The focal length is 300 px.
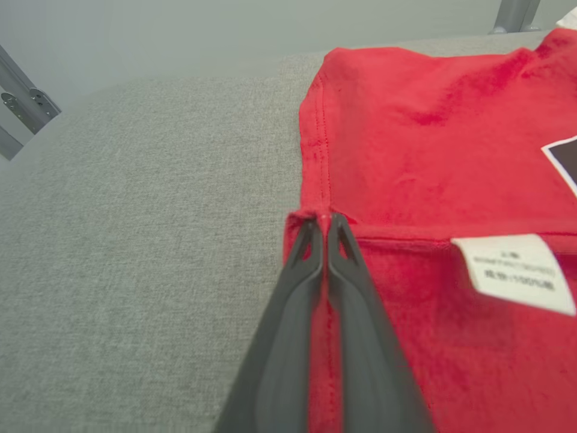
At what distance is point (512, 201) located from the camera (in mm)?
130

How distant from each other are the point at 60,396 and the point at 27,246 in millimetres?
106

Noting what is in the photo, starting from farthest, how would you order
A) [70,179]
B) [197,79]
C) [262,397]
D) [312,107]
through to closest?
1. [197,79]
2. [70,179]
3. [312,107]
4. [262,397]

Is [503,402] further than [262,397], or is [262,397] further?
[503,402]

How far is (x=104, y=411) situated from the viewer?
123 millimetres

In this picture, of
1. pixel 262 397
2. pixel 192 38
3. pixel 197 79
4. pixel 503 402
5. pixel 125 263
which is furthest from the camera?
pixel 192 38

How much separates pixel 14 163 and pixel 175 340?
0.269 metres

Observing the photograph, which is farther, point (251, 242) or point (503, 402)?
point (251, 242)

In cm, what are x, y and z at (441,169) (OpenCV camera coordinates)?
(7.9, -2.4, 14.5)

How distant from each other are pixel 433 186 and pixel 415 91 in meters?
0.069

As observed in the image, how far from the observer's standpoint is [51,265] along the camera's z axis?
175 mm

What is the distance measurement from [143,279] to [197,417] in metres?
0.070

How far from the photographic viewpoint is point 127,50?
57.8cm

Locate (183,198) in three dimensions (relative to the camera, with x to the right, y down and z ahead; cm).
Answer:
(-6.2, -1.1, 18.1)

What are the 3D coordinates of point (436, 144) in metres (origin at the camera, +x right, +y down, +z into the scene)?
(0.081, -0.040, 0.154)

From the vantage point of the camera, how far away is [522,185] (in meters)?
0.135

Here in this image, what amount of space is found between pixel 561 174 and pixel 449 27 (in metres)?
0.533

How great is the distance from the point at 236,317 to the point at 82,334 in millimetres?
75

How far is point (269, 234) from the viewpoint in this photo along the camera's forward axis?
15.2 centimetres

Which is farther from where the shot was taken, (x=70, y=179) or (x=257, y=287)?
(x=70, y=179)

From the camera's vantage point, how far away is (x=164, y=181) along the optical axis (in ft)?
0.638

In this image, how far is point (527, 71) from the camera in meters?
0.177

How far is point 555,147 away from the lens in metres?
0.143
